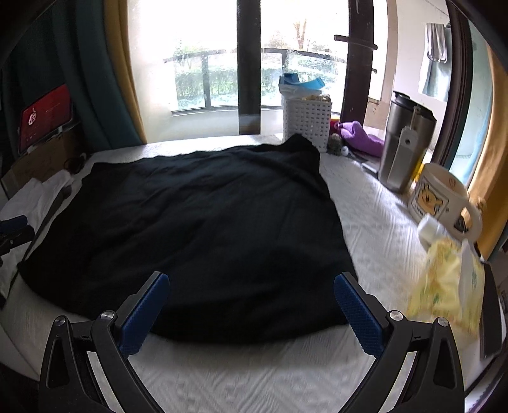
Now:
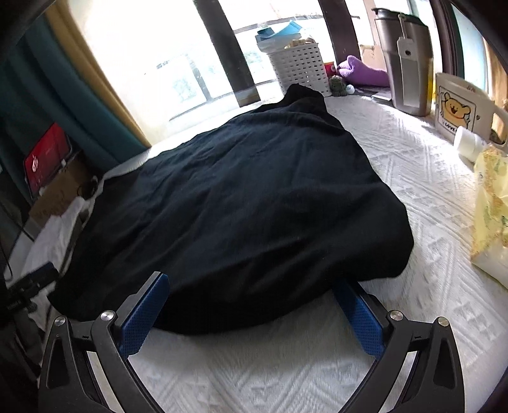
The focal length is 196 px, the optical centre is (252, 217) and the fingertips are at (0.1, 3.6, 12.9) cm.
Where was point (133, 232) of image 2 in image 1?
[124, 234]
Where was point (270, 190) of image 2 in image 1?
[259, 237]
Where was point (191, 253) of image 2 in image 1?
[183, 274]
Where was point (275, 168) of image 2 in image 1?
[266, 217]
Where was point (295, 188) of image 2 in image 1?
[280, 243]
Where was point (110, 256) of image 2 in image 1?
[97, 251]
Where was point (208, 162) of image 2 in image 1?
[206, 189]
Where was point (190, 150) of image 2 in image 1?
[188, 168]
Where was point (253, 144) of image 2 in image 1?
[250, 185]
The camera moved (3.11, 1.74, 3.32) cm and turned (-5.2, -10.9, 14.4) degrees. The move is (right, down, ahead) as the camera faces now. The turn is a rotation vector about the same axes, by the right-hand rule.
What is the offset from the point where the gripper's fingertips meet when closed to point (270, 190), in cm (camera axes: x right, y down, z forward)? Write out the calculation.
Same point in image 1: (259, 237)
Lens distortion: small
Without the rotation = (259, 237) rotated by (5.2, 10.9, -14.4) degrees = (299, 212)
Disparity in x = 299 - 270 = 29 px
Pixels from centre = 299 - 252 = 47 px
Depth = (focal length * move right - pixels from centre * move ahead) / disparity = (196 * 3.11 - 47 * 3.32) / 29 = (609.56 - 156.04) / 29 = 453.52 / 29 = 15.6 cm
Right of the camera = (x - centre x) * depth / focal length = (270 - 252) * 15.6 / 196 = 1.4 cm
Down from the camera = (y - centre y) * depth / focal length = (190 - 217) * 15.6 / 196 = -2.1 cm
From the fingertips = (right, down, depth) - fingertips = (1.4, -2.1, 15.6) - (0.1, 3.6, 12.9) = (1.3, -5.7, 2.7) cm
Between the fingers? no
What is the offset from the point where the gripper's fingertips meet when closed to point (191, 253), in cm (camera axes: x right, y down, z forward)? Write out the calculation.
Same point in image 1: (183, 274)
Lens distortion: small
Without the rotation = (183, 274) rotated by (5.2, 10.9, -14.4) degrees = (236, 263)
Disparity in x = 236 - 191 = 45 px
Pixels from centre = 236 - 252 = -16 px
Depth = (focal length * move right - pixels from centre * move ahead) / disparity = (196 * 3.11 - (-16) * 3.32) / 45 = (609.56 - (-53.12)) / 45 = 662.68 / 45 = 14.7 cm
Right of the camera ≈ -4.8 cm
Down from the camera ≈ 2.8 cm
From the fingertips = (right, down, depth) - fingertips = (-4.8, 2.8, 14.7) - (0.1, 3.6, 12.9) = (-4.9, -0.8, 1.8) cm
Between the fingers? no
